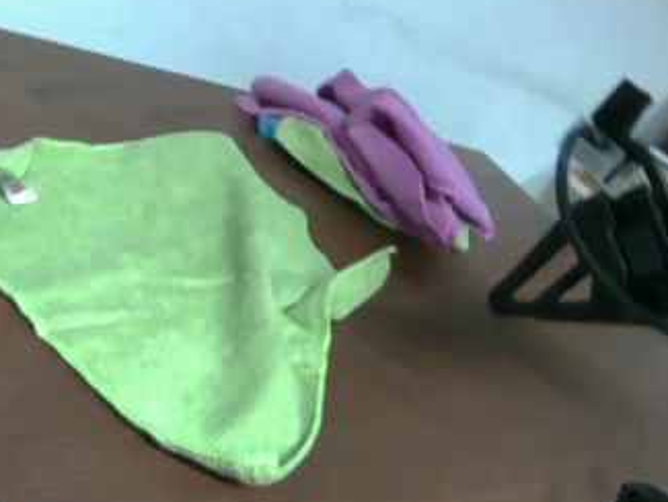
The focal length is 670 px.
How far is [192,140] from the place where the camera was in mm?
579

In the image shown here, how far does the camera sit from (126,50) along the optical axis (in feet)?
2.287

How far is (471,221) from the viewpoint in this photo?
2.438 ft

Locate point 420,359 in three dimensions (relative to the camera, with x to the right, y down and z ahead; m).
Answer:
(0.066, 0.085, 0.524)

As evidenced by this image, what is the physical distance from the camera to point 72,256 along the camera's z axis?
391 mm

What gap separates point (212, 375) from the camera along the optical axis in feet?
1.227

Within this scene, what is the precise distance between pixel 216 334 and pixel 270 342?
0.035 meters

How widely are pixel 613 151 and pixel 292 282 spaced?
22.9 cm

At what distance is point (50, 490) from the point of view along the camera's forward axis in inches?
10.86

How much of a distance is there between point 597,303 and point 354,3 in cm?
59.4

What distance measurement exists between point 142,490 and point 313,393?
0.442 feet

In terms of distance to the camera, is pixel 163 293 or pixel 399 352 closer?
pixel 163 293

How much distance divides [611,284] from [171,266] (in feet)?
0.861

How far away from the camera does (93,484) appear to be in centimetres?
28.9

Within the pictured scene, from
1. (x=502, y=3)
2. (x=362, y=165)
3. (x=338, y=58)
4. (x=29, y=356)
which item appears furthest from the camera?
(x=502, y=3)

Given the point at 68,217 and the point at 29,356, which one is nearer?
the point at 29,356

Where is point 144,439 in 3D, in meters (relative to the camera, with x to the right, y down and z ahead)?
(-0.095, 0.094, 0.324)

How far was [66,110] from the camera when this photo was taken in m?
0.528

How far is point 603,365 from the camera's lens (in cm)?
70.9

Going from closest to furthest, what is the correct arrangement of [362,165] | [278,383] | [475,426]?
1. [278,383]
2. [475,426]
3. [362,165]

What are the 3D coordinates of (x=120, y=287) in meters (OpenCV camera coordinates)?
(-0.129, 0.022, 0.393)

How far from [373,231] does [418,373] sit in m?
0.190
